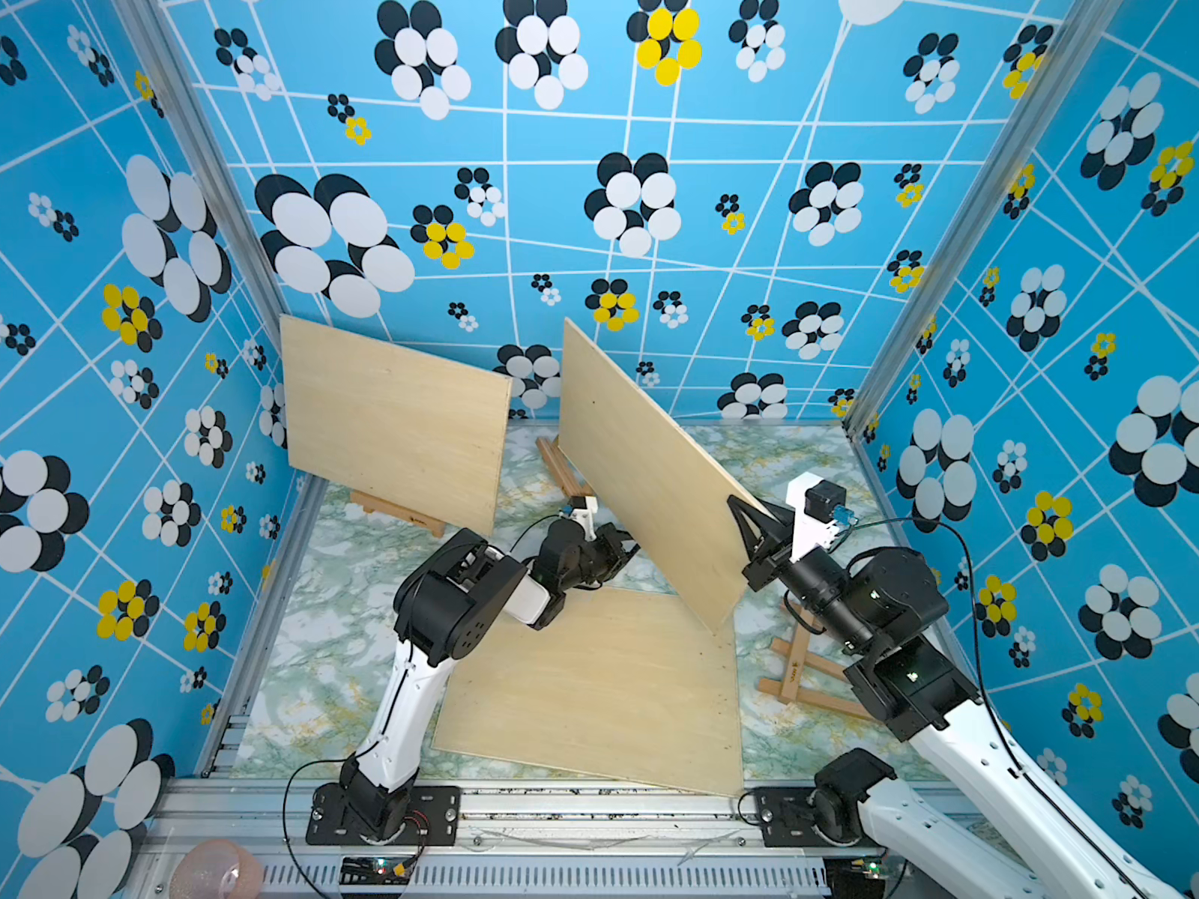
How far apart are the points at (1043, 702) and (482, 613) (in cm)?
78.6
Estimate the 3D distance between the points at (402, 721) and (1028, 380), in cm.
98.6
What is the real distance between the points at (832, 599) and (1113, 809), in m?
0.51
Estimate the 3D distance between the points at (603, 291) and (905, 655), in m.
0.76
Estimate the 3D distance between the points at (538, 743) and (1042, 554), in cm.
77.5
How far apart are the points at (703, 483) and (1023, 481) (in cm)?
46.6
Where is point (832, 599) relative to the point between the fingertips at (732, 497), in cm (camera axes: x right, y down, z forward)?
7.7, 10.2, -8.6
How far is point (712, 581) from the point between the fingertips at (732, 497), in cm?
15.6
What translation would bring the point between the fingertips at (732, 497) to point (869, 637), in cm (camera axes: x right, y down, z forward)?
10.1, 13.4, -11.2
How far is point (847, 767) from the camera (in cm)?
67.2
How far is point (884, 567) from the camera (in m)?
0.50
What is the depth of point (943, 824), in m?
0.58
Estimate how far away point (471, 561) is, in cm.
65.5
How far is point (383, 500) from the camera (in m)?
1.03
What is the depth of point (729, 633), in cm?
92.3
